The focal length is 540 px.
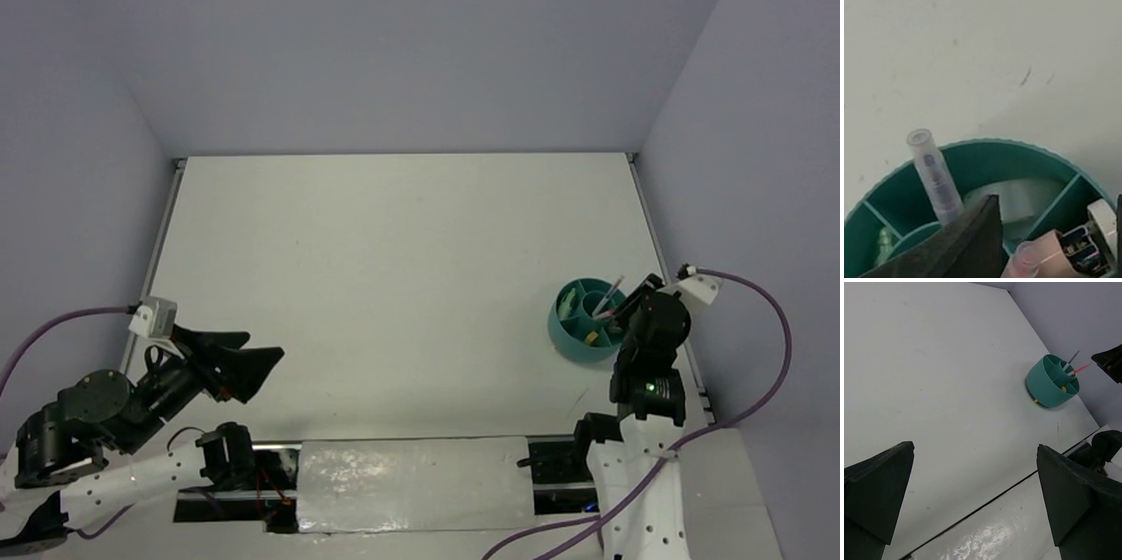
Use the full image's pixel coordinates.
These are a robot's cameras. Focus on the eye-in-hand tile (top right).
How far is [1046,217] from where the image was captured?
8.82 inches

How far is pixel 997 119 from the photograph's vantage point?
1.192 ft

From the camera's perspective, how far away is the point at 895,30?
422 millimetres

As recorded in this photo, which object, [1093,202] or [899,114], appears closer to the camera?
[1093,202]

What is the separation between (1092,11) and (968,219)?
0.28 m

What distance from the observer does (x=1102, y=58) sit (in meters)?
0.35

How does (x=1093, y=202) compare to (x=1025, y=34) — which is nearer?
(x=1093, y=202)

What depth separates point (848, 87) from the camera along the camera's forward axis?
1.367 ft

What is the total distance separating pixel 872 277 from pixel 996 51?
30.3 centimetres

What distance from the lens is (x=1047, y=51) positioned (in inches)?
14.53

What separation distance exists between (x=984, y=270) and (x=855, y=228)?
15.1 centimetres

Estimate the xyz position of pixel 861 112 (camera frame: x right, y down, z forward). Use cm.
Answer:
(-8.5, -1.9, 40.4)

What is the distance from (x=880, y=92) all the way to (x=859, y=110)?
19mm

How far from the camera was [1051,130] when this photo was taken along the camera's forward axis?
34.7cm

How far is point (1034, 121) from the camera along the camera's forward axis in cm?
35.3

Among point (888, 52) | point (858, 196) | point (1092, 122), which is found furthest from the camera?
point (888, 52)

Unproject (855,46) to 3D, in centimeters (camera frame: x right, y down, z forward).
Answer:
(-9.4, -7.1, 43.0)
